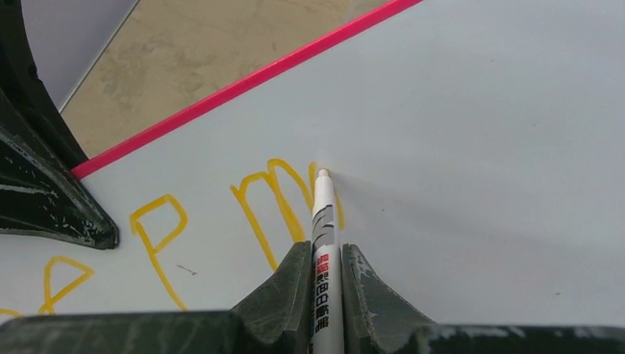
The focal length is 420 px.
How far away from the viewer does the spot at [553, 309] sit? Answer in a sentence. The spot at [553, 309] has a depth from the camera of 8.2 in.
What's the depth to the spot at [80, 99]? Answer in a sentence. The spot at [80, 99] sits 24.4 in from the camera.
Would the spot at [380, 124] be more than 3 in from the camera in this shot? yes
